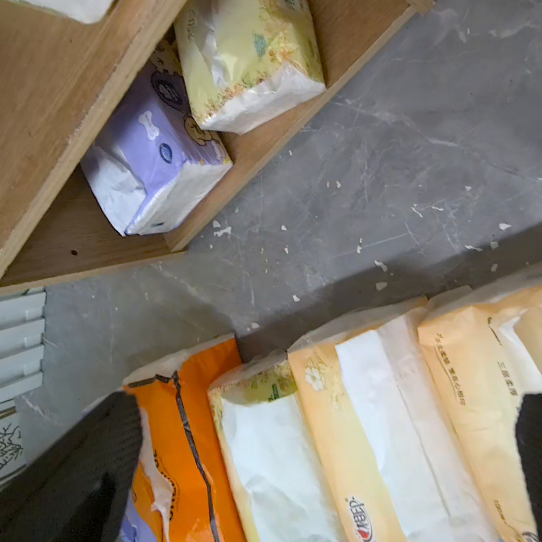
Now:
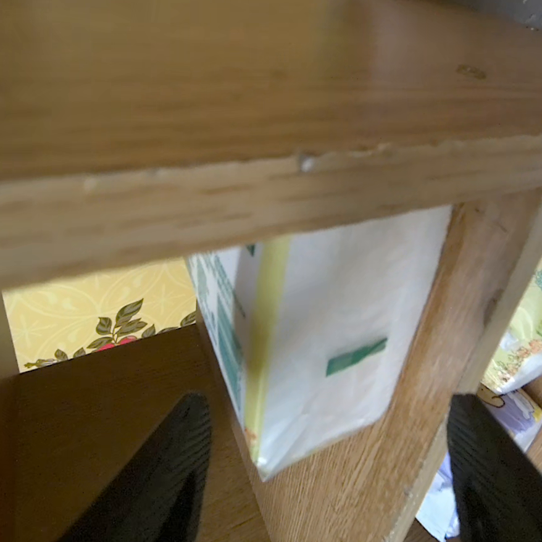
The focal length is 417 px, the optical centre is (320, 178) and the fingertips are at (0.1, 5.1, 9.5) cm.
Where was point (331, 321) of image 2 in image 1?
out of view
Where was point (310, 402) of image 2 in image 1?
out of view
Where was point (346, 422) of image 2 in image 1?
out of view
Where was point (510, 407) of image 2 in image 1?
[208, 146]
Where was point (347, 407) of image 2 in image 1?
out of view
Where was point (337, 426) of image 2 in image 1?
out of view
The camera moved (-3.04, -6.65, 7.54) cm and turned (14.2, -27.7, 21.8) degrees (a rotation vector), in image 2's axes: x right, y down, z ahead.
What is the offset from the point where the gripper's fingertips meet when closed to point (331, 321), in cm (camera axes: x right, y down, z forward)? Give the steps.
In image 1: out of view, so can't triangulate
Depth ≈ 10.5 cm
Right of the camera ≈ 0.3 cm
Down from the camera ≈ 3.4 cm
Offset = (right, down, depth) - fingertips = (0.3, 3.4, 10.5) - (0.1, 5.1, 9.5) = (0.2, -1.7, 1.0) cm
Between the fingers? no
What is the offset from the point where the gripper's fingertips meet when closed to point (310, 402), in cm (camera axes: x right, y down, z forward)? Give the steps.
In image 1: out of view, so can't triangulate
Depth ≈ 11.5 cm
Right of the camera ≈ -0.3 cm
Down from the camera ≈ 5.8 cm
Offset = (right, down, depth) - fingertips = (-0.3, 5.8, 11.5) - (0.1, 5.1, 9.5) = (-0.4, 0.7, 2.0) cm
Between the fingers? maybe
